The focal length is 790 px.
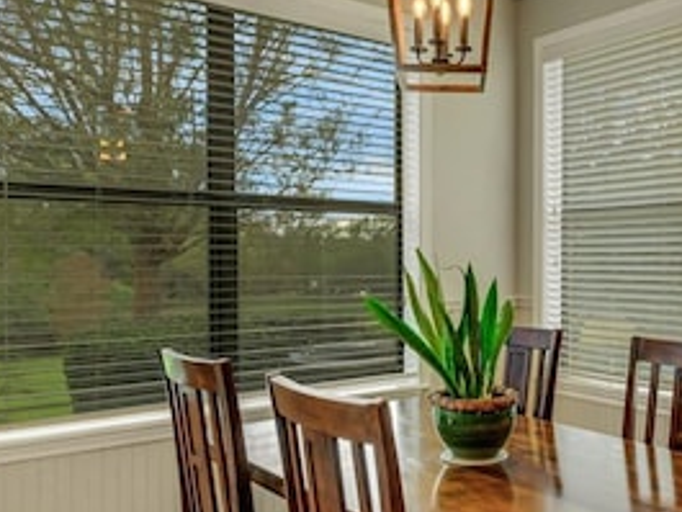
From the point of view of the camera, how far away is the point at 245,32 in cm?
342

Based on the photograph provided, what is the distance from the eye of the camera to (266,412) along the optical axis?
3.43m

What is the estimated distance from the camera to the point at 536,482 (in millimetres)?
1790

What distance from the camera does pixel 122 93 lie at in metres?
3.16

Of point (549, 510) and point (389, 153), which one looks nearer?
point (549, 510)

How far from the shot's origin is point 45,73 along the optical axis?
303 centimetres

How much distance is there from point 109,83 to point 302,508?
2.04m

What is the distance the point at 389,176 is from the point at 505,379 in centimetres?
141

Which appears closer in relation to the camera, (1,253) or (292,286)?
(1,253)

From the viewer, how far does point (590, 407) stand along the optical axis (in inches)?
145

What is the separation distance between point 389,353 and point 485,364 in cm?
188

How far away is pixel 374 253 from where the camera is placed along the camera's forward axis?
148 inches

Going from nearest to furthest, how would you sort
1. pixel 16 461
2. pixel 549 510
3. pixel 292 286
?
pixel 549 510
pixel 16 461
pixel 292 286

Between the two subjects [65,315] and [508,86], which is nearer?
[65,315]

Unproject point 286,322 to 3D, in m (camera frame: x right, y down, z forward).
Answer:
(-0.21, 0.29, 3.53)

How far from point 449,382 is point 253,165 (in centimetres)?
175

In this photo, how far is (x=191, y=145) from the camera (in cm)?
329

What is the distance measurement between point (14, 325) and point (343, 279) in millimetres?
1306

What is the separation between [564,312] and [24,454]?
2.41 meters

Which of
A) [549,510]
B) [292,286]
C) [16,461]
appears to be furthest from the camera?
[292,286]

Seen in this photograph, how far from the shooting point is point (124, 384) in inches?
127

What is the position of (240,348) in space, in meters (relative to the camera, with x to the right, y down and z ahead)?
(-0.39, 0.38, 3.43)

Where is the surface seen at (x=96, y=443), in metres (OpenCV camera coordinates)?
(-0.85, 0.68, 3.11)
